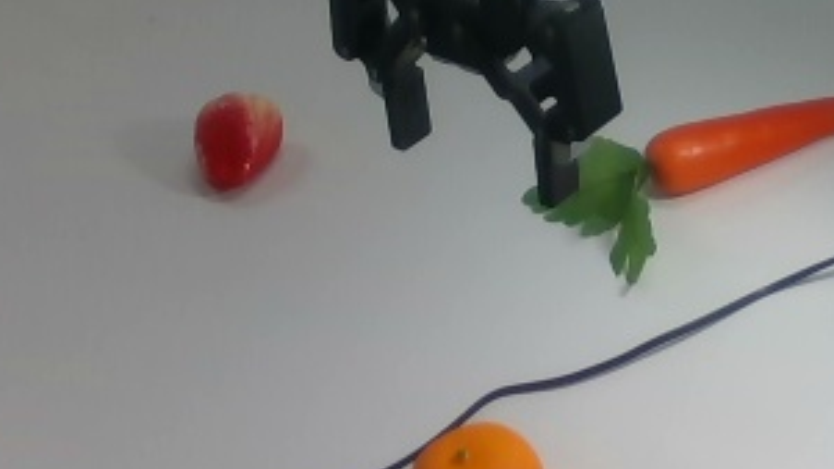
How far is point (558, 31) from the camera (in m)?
0.691
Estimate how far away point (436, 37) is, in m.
0.743
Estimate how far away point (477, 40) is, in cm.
71.8
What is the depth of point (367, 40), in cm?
78.7
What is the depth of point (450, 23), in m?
0.719
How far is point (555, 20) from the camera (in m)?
0.691
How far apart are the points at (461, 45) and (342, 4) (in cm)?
8.1
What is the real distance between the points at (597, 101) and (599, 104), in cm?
0.3
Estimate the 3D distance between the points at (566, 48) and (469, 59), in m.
0.062
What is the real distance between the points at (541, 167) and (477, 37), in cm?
6.6
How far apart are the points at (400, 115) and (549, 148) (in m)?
0.094
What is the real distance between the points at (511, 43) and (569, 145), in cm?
5.4
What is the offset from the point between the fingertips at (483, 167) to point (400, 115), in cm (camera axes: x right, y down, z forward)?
-4.0, -2.4, 0.9
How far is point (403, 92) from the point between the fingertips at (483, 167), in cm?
5.2
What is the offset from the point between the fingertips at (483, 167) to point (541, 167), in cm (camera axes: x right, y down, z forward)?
3.0, -0.4, -4.3
